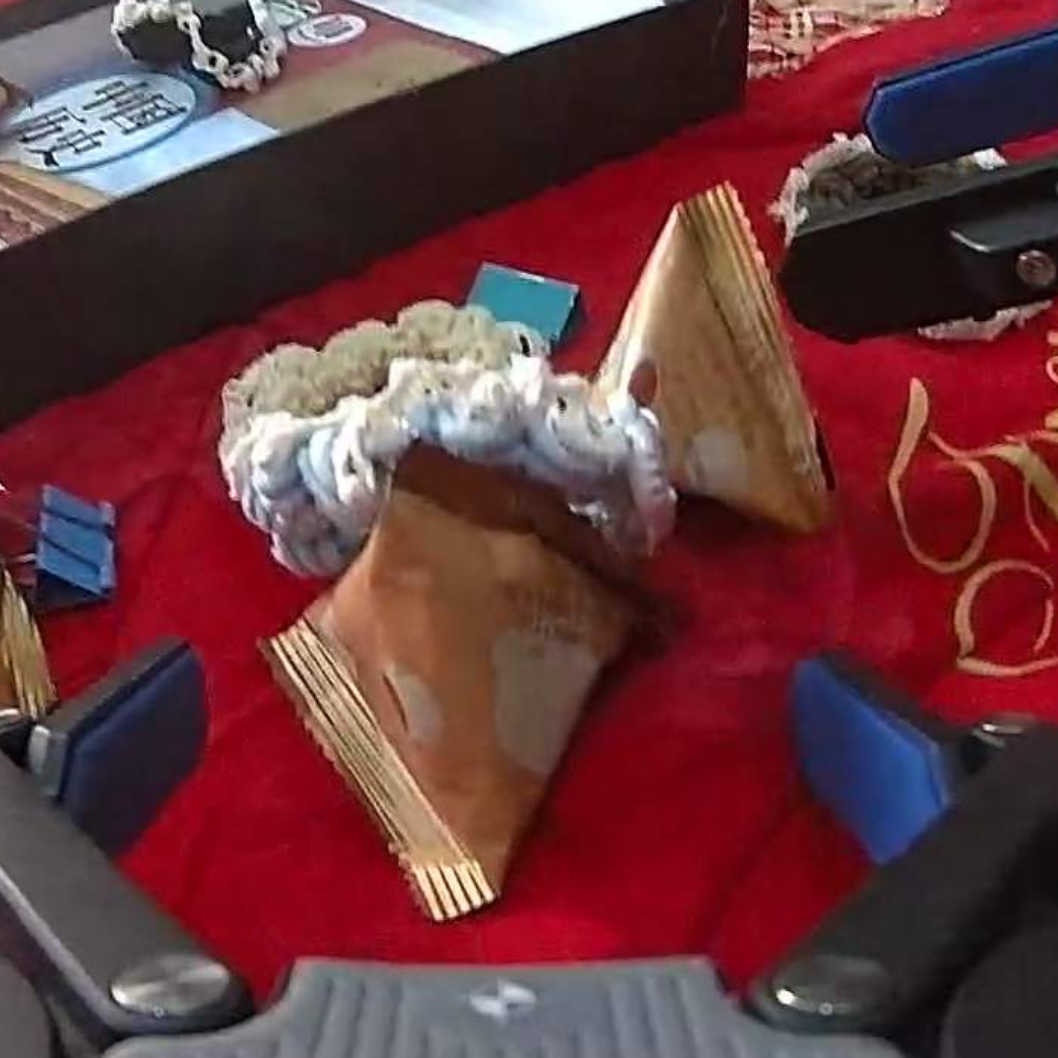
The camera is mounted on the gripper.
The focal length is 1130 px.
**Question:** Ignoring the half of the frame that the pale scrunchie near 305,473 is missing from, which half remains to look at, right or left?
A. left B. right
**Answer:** A.

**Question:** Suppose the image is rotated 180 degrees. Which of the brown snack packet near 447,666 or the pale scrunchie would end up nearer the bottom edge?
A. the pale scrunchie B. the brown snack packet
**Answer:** A.

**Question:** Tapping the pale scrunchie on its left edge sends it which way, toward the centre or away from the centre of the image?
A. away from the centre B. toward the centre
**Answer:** B.

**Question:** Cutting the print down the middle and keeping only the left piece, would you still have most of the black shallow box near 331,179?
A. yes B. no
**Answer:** A.

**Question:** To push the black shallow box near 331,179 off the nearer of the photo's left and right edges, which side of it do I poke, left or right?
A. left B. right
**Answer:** B.

